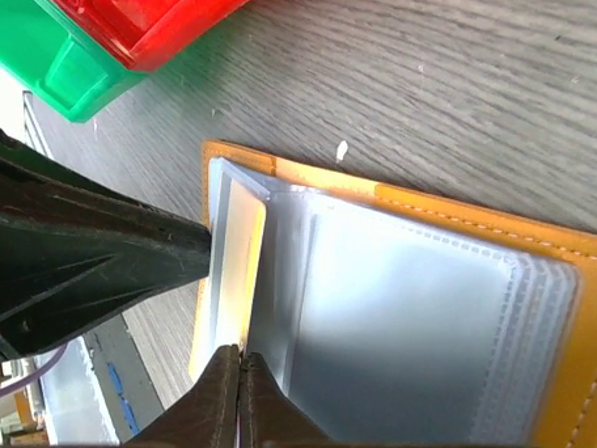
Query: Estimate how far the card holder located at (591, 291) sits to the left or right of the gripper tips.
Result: Right by 0.057 m
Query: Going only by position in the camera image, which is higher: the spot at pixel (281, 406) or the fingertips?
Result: The fingertips
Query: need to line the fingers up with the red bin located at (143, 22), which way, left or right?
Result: Left
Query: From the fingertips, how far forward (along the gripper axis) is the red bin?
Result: 0.072 m
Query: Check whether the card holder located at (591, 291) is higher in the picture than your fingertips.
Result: Yes
